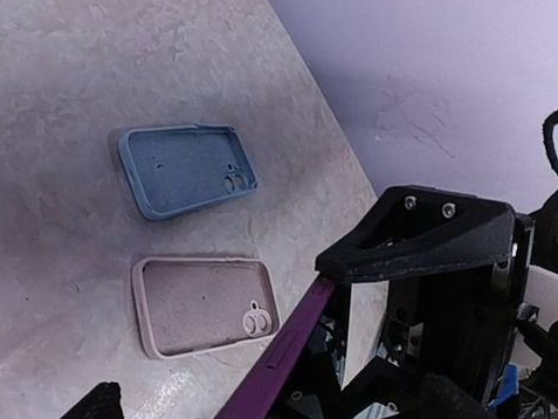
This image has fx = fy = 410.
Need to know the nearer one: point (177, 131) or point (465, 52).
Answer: point (177, 131)
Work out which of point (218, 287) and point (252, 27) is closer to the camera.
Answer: point (218, 287)
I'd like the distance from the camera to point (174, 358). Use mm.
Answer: 284 mm
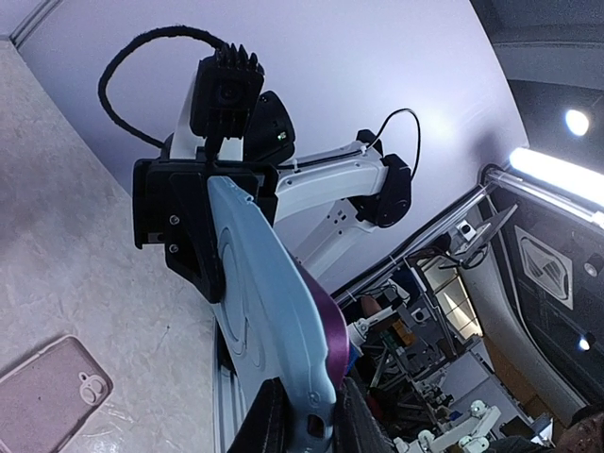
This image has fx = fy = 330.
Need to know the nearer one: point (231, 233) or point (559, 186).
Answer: point (231, 233)
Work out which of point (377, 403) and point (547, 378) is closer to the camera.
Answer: point (377, 403)
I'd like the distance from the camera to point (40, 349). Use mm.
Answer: 226 mm
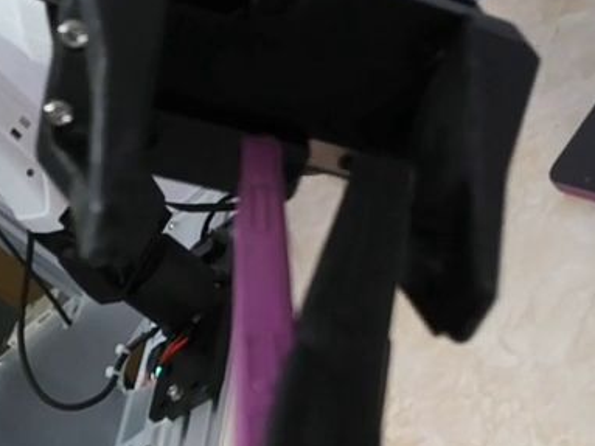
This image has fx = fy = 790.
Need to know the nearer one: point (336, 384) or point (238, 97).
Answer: point (336, 384)
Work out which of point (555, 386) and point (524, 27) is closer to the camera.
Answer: point (555, 386)
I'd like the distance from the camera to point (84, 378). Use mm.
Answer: 726 mm
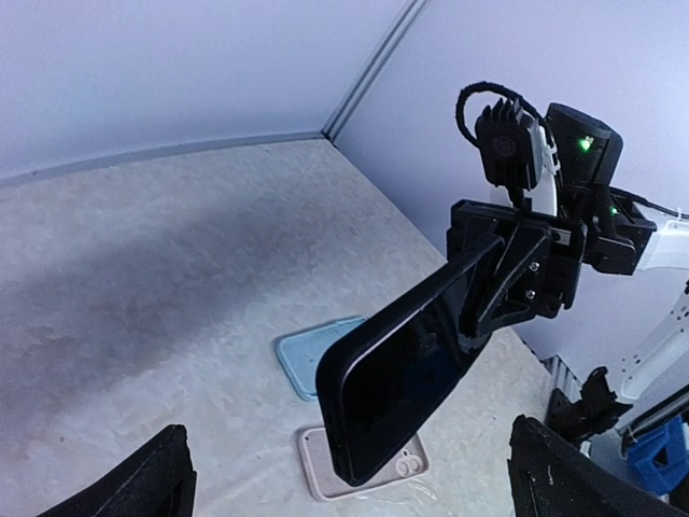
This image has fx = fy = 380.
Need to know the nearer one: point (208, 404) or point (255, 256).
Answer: point (208, 404)
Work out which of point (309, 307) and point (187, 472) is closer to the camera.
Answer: point (187, 472)
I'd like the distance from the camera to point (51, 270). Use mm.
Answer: 305 mm
